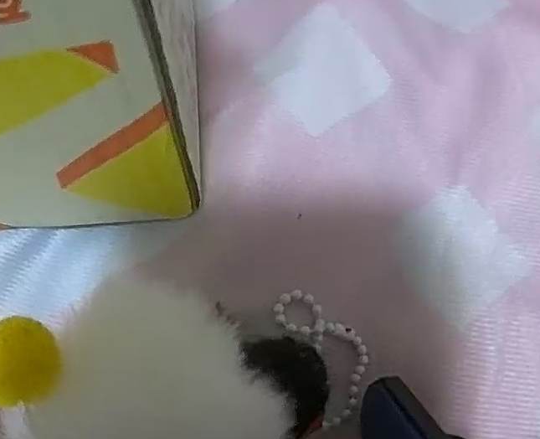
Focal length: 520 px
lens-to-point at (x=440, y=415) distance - 12 cm.
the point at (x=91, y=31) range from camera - 8 cm.
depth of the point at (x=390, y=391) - 10 cm.
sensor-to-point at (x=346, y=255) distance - 13 cm.
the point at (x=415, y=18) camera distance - 17 cm.
